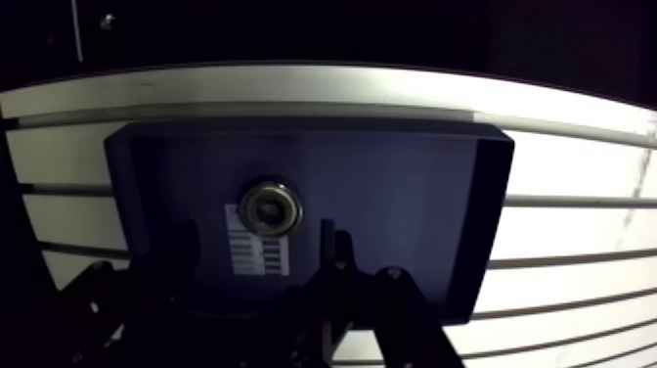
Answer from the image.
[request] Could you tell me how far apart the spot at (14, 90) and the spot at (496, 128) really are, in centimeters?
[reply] 30.2 cm.
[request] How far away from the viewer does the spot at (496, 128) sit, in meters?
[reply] 0.179 m.
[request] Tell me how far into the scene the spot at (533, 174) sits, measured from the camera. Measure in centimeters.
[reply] 21.0 cm.
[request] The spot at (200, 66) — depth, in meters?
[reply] 0.184 m.
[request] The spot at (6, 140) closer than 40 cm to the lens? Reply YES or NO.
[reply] YES.
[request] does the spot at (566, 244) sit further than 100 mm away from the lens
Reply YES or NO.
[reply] YES.
